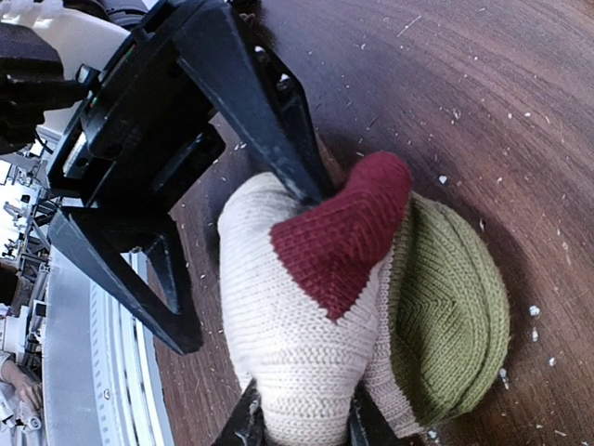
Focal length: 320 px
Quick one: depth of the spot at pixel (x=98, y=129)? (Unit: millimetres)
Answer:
93 millimetres
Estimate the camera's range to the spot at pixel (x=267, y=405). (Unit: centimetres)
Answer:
6.5 centimetres
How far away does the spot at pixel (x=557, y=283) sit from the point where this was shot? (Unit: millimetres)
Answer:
70 millimetres
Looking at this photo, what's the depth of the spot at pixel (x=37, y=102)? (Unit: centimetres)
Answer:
7.8 centimetres
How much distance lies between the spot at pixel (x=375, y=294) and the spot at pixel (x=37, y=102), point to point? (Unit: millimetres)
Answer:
127 millimetres
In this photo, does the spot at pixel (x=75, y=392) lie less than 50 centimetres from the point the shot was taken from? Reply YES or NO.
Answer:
YES
